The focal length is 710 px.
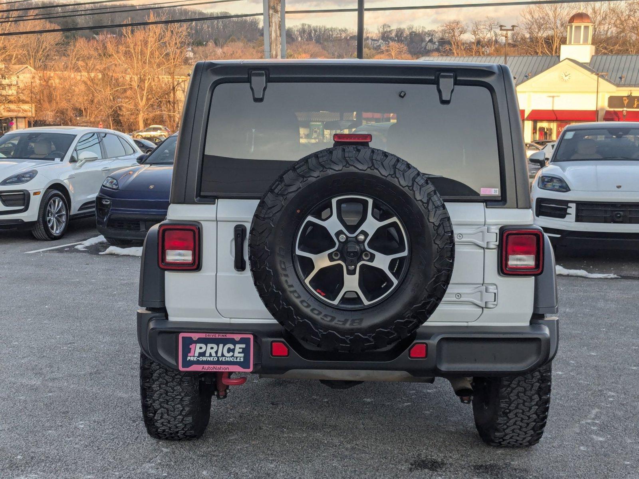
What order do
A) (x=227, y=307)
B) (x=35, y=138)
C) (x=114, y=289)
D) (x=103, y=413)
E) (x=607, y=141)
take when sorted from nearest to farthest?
(x=227, y=307)
(x=103, y=413)
(x=114, y=289)
(x=607, y=141)
(x=35, y=138)

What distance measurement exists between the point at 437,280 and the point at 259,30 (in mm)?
33648

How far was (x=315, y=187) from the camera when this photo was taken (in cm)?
278

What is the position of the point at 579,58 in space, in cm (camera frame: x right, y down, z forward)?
(2607, -1811, 7144)

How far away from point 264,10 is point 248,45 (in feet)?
89.2

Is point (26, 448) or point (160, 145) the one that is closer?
point (26, 448)

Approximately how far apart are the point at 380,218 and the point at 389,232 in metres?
0.07

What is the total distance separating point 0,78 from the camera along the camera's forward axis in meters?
57.0

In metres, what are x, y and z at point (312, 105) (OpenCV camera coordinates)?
(-0.03, -0.60, 3.19)

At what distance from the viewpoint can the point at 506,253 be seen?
3092 millimetres

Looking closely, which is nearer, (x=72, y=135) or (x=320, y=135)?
(x=320, y=135)

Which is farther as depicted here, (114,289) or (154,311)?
(114,289)

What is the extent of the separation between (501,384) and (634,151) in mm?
7052

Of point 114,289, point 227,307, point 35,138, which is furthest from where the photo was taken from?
point 35,138

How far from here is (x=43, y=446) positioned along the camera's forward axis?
3516 millimetres

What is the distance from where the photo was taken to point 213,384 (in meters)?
3.54

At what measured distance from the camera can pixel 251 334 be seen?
3.10m

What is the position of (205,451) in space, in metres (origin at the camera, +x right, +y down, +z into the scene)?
(-0.55, 1.03, 3.46)

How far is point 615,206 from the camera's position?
327 inches

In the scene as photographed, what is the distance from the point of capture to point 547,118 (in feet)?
216

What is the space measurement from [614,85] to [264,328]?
2731 inches

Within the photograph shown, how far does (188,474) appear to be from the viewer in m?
3.20

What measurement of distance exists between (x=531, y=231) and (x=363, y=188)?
0.82 meters
